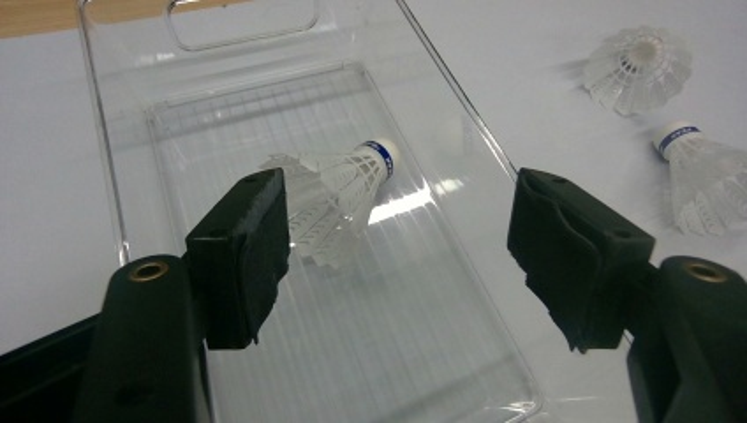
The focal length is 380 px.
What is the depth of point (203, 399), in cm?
5.2
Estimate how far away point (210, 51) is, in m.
0.277
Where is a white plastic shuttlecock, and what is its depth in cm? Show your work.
Pixel: (636, 73)
Edge pixels: (638, 29), (638, 111)
Size in the image = 111 - 29 = 82 px
Physical size ~ 6.0 cm
Depth = focal length * physical size / size in the image = 380 * 6.0 / 82 = 27.8 cm
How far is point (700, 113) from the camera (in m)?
0.311
